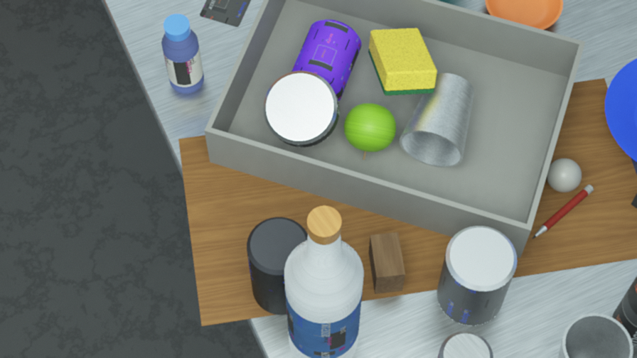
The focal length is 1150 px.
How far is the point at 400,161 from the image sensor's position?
1.36 metres

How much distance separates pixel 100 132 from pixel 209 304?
1.07m

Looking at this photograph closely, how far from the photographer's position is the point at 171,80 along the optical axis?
1.40 metres

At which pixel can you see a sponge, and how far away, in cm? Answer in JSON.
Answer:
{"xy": [402, 62], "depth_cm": 131.9}

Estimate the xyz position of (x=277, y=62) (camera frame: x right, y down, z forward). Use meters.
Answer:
(-0.051, -0.145, 1.427)

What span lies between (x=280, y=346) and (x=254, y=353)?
0.82 m

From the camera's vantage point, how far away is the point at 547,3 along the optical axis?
1465mm

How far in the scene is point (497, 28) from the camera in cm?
137.9

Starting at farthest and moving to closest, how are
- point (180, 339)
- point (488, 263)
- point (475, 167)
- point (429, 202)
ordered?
1. point (180, 339)
2. point (475, 167)
3. point (429, 202)
4. point (488, 263)

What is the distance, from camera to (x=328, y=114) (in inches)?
50.96

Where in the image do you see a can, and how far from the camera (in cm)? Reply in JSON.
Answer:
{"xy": [475, 275], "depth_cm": 117.9}

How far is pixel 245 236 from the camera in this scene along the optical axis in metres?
1.32

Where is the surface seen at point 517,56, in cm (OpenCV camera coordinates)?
(24.6, -15.1, 141.4)

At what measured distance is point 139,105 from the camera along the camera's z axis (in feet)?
7.56

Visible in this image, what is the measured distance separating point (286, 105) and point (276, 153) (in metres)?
0.06

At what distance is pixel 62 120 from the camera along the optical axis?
228.9cm

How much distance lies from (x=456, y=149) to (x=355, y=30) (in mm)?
216

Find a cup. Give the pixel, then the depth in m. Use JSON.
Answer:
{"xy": [441, 121], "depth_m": 1.303}

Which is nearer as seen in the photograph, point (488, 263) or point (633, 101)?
point (488, 263)

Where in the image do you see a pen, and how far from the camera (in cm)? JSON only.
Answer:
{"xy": [564, 209], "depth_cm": 132.6}

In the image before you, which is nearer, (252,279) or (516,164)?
(252,279)
